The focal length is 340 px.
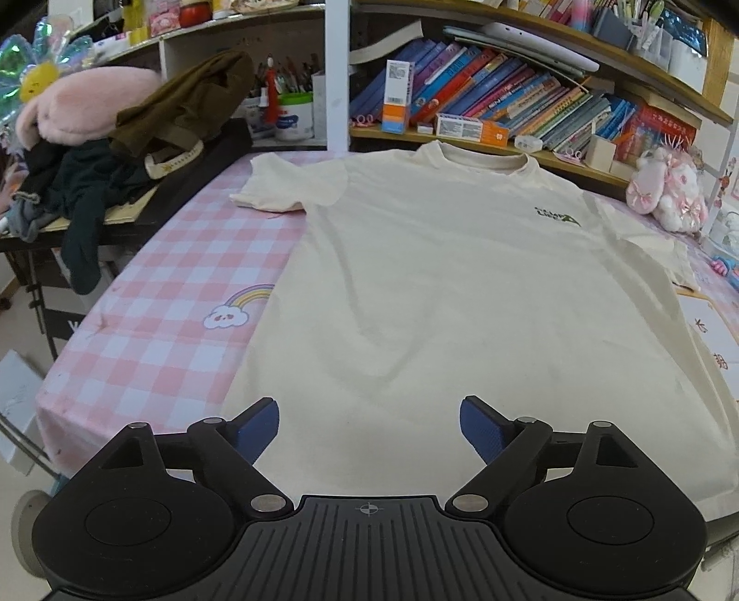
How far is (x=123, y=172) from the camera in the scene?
0.42 meters

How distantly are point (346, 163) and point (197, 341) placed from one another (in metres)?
0.41

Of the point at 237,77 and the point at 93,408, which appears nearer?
the point at 93,408

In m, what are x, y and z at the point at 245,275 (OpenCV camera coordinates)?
(-0.125, -0.042, 0.326)

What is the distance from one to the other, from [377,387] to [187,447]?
169mm

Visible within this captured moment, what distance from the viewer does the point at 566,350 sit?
0.880ft

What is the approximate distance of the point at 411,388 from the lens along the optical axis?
0.24 meters

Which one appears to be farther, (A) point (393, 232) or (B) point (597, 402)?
(A) point (393, 232)

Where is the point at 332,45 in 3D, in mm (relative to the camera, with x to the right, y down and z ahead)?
(-65, -468, 456)

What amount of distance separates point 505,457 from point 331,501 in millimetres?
44

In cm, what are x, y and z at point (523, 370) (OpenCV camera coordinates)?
(12.2, 4.2, 25.3)

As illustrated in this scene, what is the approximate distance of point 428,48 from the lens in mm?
516

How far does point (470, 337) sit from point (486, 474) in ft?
0.70

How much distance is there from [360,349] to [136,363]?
0.19 m

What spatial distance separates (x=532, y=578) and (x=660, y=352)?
35.9 centimetres

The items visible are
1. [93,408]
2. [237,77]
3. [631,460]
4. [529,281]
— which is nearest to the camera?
[631,460]

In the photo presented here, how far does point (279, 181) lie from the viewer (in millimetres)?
478

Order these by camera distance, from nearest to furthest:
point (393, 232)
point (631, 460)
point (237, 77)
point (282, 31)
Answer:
1. point (631, 460)
2. point (393, 232)
3. point (237, 77)
4. point (282, 31)

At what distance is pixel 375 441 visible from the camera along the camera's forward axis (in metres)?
0.21

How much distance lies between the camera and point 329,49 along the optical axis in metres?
0.46

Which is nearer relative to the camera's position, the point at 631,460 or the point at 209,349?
the point at 631,460

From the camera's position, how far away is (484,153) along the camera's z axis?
1.963ft

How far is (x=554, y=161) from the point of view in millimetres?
576
